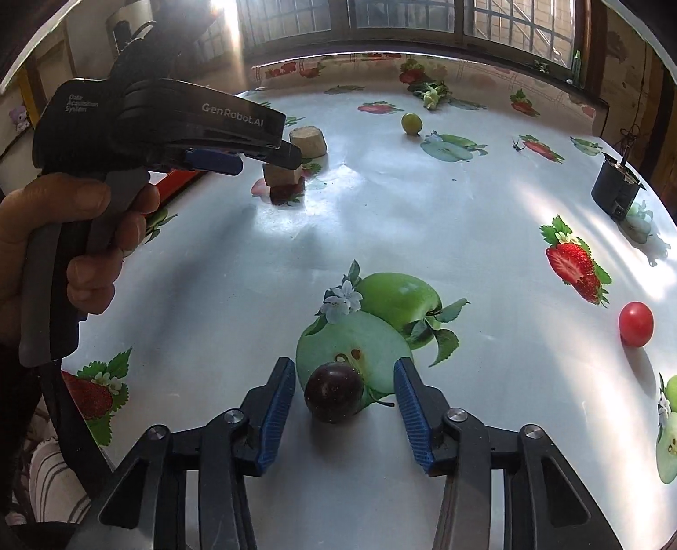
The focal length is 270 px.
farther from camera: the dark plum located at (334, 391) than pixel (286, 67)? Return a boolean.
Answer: False
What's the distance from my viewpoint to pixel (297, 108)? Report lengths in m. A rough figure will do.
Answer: Depth: 0.42 m.
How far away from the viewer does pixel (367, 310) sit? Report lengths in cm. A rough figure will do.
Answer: Its depth is about 15 cm.
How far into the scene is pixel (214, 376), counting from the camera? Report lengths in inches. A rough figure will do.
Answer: That's 5 in.
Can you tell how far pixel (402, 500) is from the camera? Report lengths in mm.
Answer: Roughly 84 mm.
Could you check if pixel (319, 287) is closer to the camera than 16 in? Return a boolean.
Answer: True
